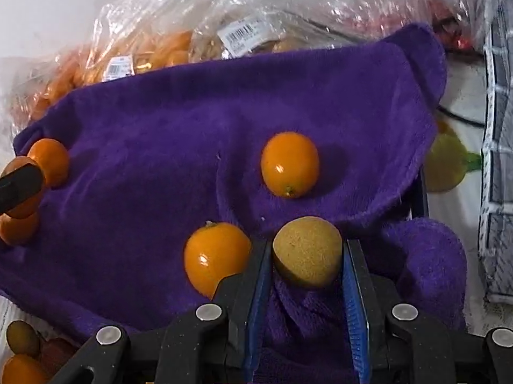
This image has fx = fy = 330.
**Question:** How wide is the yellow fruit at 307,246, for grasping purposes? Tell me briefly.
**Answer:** 2.4 centimeters or so.

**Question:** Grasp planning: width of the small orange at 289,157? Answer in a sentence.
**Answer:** That'd be about 3.0 centimeters.

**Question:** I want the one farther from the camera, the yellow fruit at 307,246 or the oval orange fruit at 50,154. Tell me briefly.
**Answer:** Probably the oval orange fruit.

